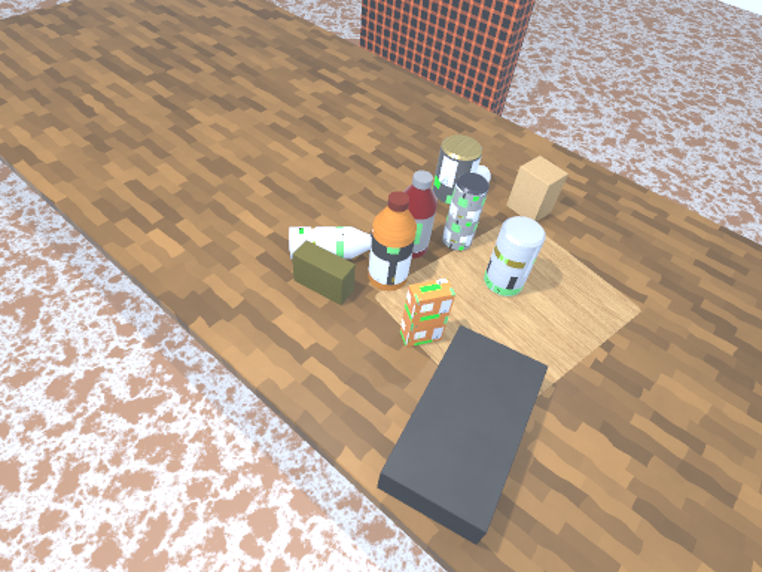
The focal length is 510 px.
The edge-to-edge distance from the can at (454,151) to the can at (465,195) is 6.8 cm.
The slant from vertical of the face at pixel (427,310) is 0°.
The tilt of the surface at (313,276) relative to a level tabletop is 90°.
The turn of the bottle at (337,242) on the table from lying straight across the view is 6°.
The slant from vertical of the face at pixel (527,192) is 0°.
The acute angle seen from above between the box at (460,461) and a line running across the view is 62°.
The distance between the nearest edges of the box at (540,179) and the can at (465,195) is 12.3 cm.
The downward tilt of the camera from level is 50°.
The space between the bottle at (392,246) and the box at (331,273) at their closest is 3.3 cm.
